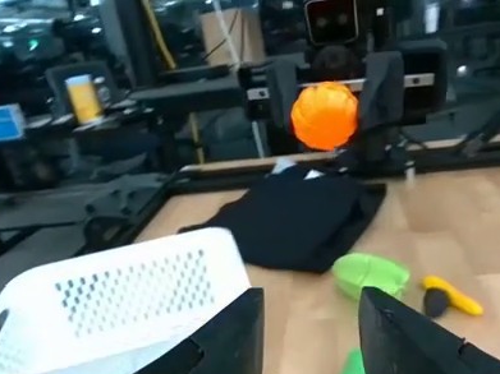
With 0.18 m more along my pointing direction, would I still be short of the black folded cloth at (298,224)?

Yes

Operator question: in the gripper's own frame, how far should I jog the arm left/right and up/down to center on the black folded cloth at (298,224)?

Right 0.017 m, down 0.113 m

